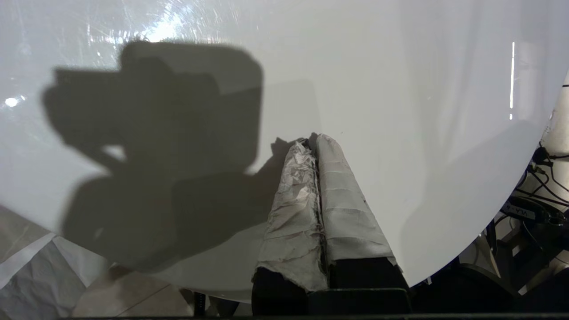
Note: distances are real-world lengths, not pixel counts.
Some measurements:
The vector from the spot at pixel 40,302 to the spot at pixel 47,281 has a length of 2.6 cm.
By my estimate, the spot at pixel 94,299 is 50.4 cm from the camera.
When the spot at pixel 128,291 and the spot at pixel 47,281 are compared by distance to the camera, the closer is the spot at pixel 47,281.
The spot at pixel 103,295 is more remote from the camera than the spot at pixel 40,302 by 15.8 cm.
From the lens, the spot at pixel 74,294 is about 39.7 cm away.
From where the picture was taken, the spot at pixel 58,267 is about 39.1 cm away.
